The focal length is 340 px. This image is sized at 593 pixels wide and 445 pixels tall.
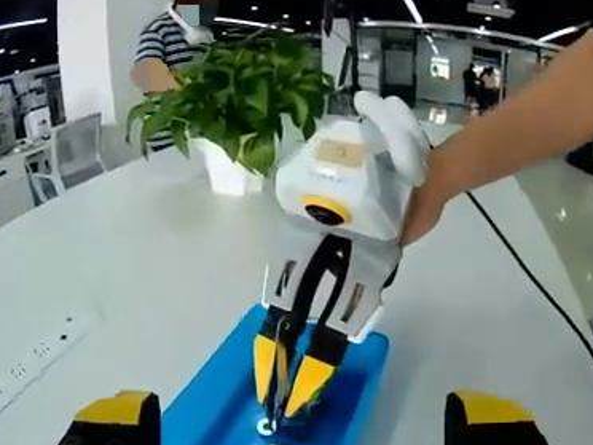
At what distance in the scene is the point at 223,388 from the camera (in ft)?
0.79

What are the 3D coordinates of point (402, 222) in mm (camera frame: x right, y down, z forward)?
(60, 0, 183)

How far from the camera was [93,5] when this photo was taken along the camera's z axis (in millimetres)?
2241

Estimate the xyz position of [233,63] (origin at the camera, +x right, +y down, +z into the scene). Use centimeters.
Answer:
(-11.9, -30.4, 58.1)

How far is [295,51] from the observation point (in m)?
0.59

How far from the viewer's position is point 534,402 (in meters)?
0.21

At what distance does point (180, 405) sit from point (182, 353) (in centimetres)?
11.1

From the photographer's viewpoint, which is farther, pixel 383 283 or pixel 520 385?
pixel 520 385

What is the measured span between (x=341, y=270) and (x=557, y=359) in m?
0.27

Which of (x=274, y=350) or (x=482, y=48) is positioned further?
(x=482, y=48)

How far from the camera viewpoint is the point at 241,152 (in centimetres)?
58.5

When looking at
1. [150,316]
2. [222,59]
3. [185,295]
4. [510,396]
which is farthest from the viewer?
[222,59]

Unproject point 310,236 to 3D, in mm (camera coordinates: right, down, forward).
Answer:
(9, 10, 226)

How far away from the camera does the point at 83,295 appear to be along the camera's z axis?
0.39 m

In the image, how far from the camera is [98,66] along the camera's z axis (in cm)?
248.3

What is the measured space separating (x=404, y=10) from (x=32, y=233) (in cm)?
624.4

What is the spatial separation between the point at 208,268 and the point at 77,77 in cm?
340.1

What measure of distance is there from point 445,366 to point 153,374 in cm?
27.6

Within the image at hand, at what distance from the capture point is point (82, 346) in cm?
30.0

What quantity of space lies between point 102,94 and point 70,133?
34.71 inches

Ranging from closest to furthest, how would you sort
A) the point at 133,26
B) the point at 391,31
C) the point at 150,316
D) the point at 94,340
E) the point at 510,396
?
the point at 510,396 → the point at 94,340 → the point at 150,316 → the point at 133,26 → the point at 391,31

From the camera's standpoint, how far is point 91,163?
214.4 centimetres
